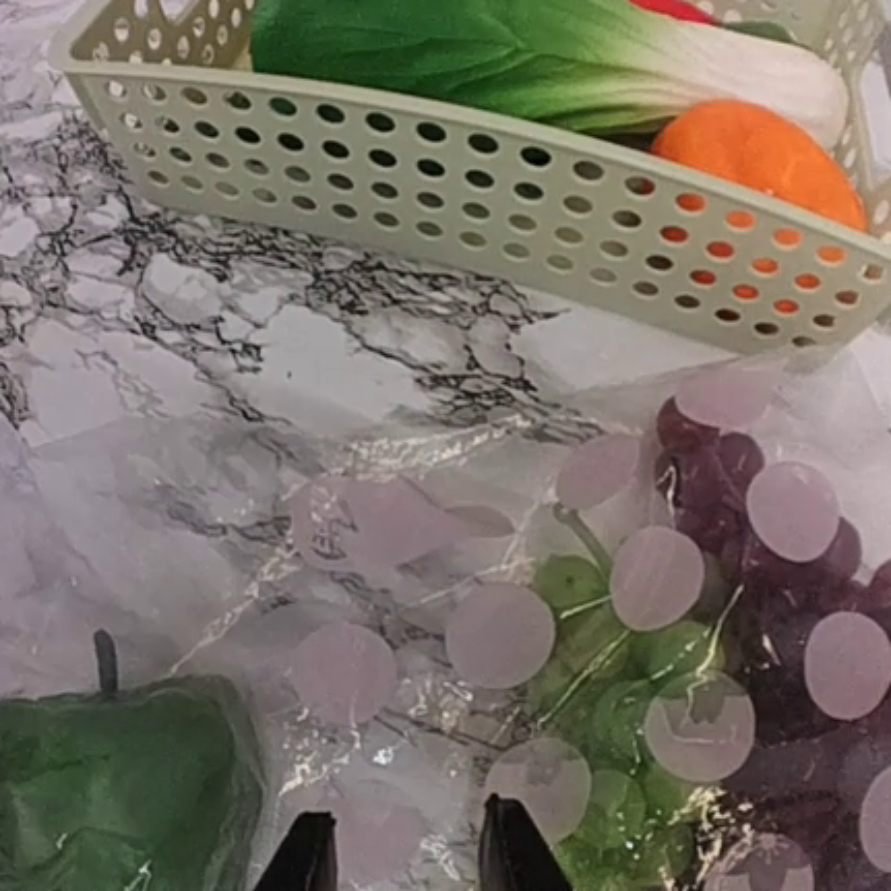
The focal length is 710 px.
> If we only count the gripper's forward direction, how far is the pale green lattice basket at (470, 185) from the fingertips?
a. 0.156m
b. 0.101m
a
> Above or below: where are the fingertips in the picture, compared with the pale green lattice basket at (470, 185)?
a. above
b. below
b
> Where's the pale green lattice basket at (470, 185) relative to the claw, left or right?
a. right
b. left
a
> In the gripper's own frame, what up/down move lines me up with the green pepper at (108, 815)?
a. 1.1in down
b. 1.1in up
a
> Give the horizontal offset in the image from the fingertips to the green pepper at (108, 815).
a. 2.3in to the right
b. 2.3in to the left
b
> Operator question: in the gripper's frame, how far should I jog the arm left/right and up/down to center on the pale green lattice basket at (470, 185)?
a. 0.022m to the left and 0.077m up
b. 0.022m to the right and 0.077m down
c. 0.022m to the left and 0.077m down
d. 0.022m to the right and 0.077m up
d
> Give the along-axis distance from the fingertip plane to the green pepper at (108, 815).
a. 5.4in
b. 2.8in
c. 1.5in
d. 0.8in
d
